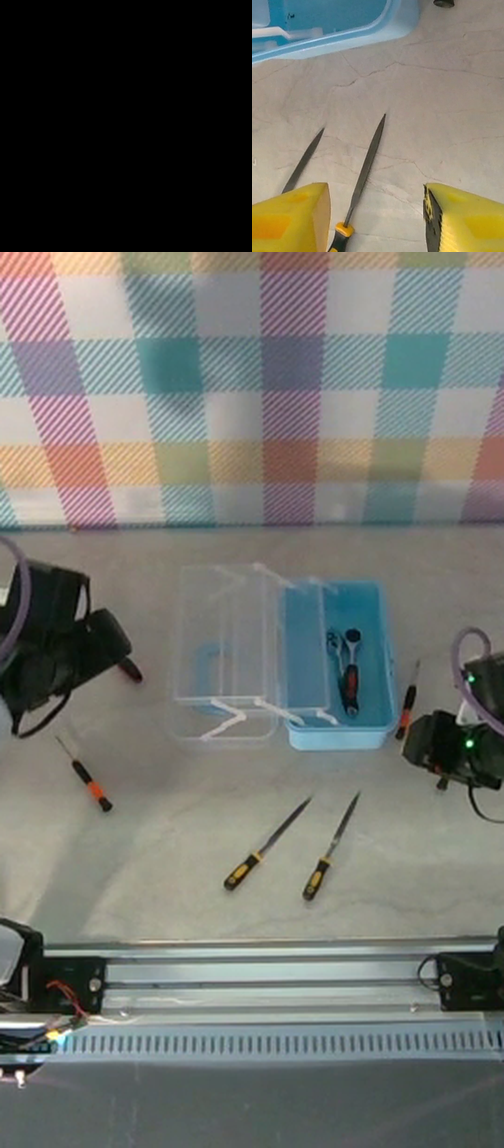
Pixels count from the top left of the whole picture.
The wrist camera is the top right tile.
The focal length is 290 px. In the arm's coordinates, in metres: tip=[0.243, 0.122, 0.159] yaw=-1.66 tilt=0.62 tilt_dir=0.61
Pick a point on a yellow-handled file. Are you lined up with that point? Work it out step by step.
Yellow-handled file: pixel (364, 169)
Where the gripper would land if it went straight down: (453, 133)
Offset right in the picture ~ -0.080 m
Offset up in the picture ~ -0.037 m
Picture right, in the arm's axes = (cos(yaw), sin(yaw)) = (cos(-1.66), sin(-1.66)) = (-0.089, -0.996)
Picture up, in the arm's axes = (-sin(yaw), cos(yaw)) = (0.996, -0.089)
Move = offset right * picture right + offset up * picture up = -0.080 * (-0.089, -0.996) + (-0.037) * (0.996, -0.089) = (-0.030, 0.083) m
Target = tip + move = (0.243, 0.122) + (-0.030, 0.083) = (0.213, 0.205) m
Distance to move = sqrt((-0.030)**2 + 0.083**2) = 0.088 m
Lined up (within 0.02 m)? 0.088 >= 0.02, so no
